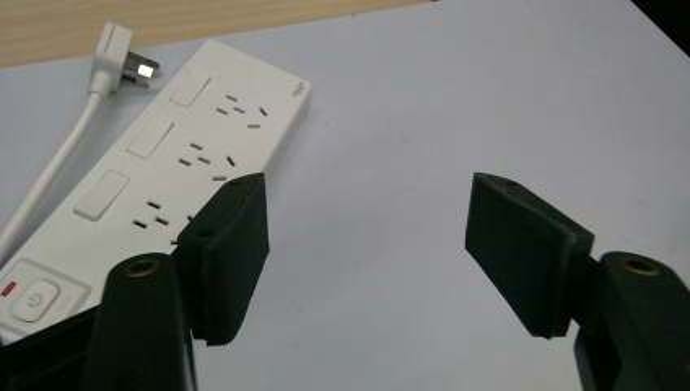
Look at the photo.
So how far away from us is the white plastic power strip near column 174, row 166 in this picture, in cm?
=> 20.9 centimeters.
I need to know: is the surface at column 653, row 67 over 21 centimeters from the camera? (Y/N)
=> Y.
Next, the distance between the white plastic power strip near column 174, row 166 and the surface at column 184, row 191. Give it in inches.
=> 0.7 inches.
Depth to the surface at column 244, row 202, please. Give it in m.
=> 0.088 meters.
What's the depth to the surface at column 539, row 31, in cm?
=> 38.6 centimeters.
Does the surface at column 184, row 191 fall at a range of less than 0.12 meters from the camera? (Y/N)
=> N.
